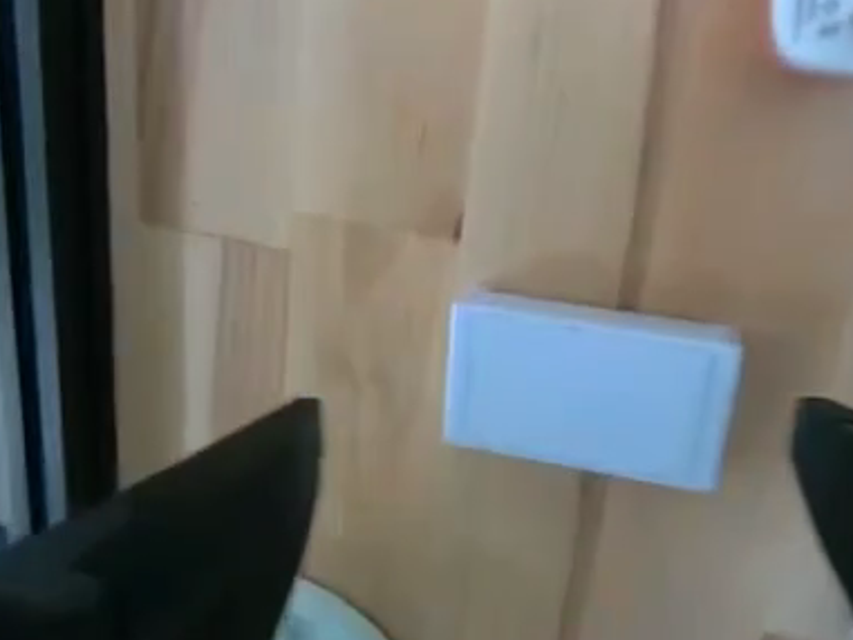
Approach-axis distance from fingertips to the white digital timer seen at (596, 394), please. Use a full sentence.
In the gripper's forward direction, the gap from the tips to the white digital timer seen at (596, 394) measures 5.0 centimeters.
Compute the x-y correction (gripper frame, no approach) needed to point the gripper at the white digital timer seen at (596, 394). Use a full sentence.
The sideways and vertical offset from the gripper's axis to the white digital timer seen at (596, 394) is 1.2 centimeters to the right and 2.0 centimeters down.
